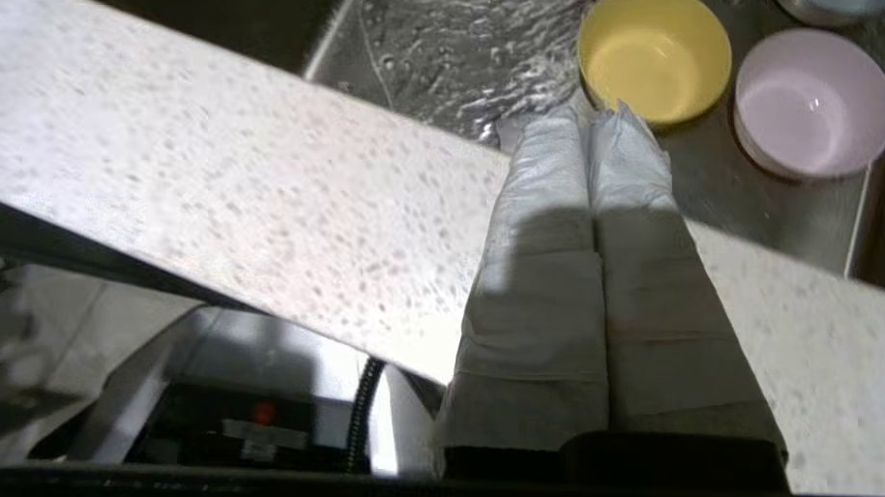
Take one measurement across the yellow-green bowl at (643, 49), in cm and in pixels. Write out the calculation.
Physical size ≈ 12.3 cm
Endpoints: (580, 24), (729, 84)
Size in the image = √((729 - 580)² + (84 - 24)²) = 161 px
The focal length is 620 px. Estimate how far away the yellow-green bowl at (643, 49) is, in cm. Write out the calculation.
Distance from the camera = focal length · physical size / size in the image = 620 · 12.3 / 161 = 47.4 cm
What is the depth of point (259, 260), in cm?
25.5
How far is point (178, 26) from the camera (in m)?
0.374
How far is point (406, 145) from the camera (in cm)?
26.9
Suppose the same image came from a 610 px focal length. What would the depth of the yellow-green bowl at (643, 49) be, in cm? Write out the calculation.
Distance from the camera = focal length · physical size / size in the image = 610 · 12.3 / 161 = 46.6 cm
